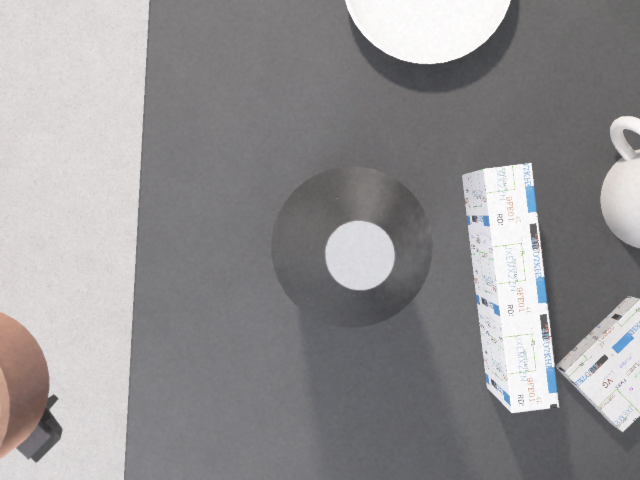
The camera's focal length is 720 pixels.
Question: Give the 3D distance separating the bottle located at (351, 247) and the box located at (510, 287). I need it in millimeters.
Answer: The distance is about 266 mm.

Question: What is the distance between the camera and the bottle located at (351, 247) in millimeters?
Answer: Close to 313 mm.

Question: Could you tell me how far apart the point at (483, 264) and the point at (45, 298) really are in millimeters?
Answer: approx 1231 mm

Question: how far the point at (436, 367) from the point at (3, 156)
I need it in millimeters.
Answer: Around 1249 mm, point to point.

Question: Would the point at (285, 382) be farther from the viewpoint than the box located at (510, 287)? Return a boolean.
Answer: true

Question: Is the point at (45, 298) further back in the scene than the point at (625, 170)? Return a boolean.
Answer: true

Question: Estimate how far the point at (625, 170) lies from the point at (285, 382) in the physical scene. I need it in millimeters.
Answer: Just about 335 mm.

